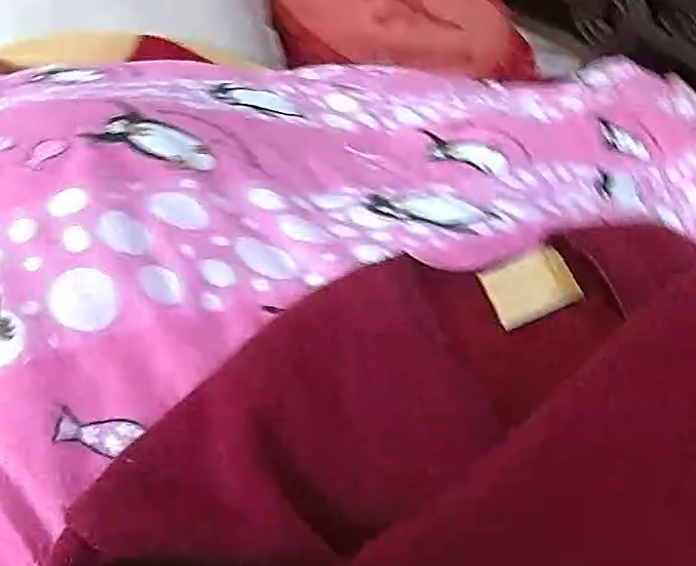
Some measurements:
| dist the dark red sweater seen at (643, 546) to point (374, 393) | 104 mm |
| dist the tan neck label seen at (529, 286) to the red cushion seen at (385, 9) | 672 mm |
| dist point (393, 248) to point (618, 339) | 86 mm |
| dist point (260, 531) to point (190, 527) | 14 mm |
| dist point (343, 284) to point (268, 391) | 45 mm |
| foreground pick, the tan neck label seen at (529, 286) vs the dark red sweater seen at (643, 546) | the dark red sweater |
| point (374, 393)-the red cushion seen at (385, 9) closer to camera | point (374, 393) |
